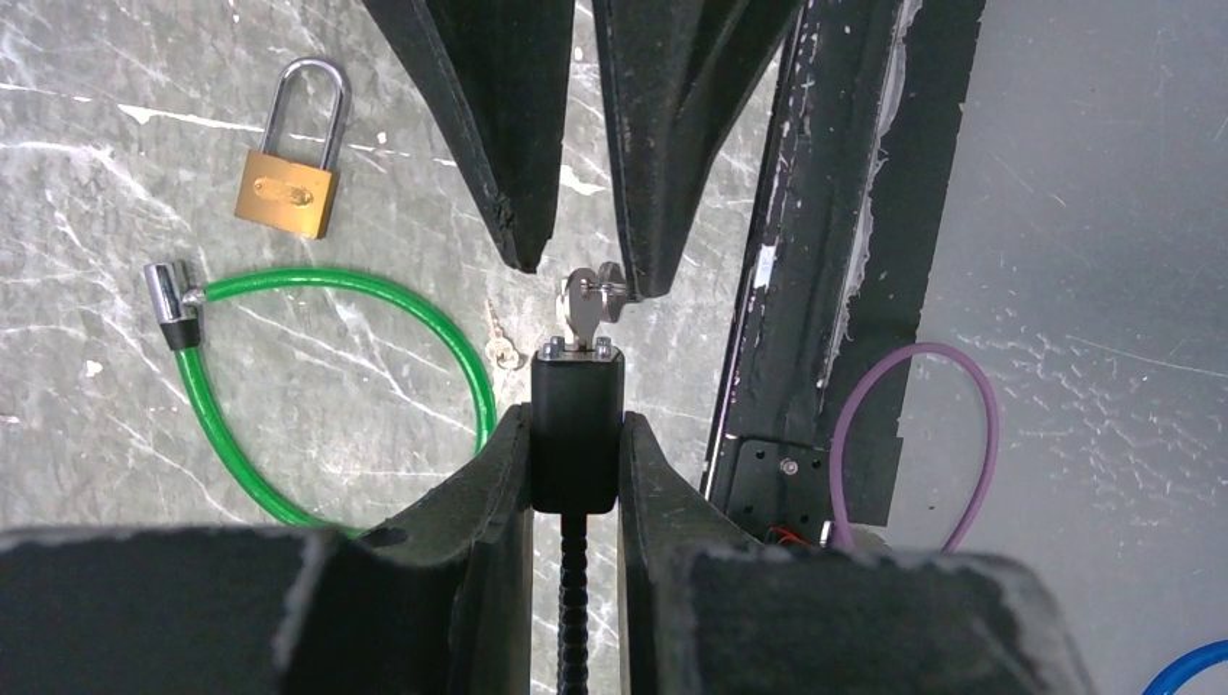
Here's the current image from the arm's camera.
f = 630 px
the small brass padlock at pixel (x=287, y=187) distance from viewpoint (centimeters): 40.6
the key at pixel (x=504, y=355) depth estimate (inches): 17.0
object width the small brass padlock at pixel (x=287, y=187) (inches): 2.0
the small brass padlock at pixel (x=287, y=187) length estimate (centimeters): 11.6
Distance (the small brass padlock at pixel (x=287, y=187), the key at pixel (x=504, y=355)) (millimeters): 178
